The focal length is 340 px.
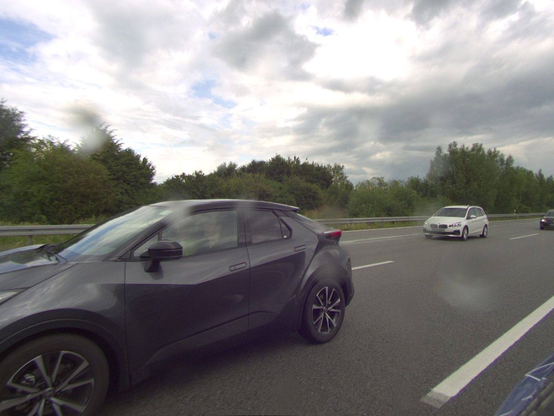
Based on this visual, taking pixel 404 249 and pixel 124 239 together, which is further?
pixel 404 249

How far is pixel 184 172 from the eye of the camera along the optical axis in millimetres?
29416

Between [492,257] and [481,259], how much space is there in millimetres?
625

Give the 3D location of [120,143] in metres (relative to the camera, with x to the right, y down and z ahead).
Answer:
(-13.29, -5.23, 28.45)

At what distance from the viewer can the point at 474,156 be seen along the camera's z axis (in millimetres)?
47382

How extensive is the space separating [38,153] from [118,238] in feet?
78.9

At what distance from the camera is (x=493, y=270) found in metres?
8.32

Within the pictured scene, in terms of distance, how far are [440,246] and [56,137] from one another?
1026 inches

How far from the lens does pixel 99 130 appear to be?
2896 centimetres

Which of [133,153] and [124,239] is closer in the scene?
[124,239]

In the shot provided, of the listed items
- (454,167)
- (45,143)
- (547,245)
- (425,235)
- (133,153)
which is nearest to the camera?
(547,245)

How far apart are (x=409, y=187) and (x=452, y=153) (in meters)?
16.7

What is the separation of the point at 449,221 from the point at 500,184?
39.4m

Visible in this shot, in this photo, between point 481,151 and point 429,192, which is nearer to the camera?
point 429,192

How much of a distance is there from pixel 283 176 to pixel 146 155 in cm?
3391

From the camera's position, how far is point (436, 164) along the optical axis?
155 ft

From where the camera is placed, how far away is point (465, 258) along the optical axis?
32.7 ft

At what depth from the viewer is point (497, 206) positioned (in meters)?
54.2

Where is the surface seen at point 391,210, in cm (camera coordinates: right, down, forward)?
(1077, 25, 3305)

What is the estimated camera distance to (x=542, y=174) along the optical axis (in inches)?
2832

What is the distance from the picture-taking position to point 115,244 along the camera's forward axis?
11.5ft

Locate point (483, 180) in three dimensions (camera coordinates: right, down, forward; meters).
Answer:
(25.89, -3.34, 44.57)

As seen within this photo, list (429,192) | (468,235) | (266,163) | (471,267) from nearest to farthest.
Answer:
(471,267), (468,235), (429,192), (266,163)
